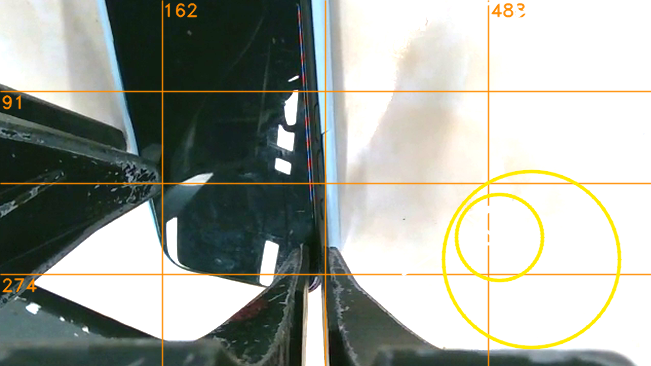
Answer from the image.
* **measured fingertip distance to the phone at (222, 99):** 6.0 centimetres
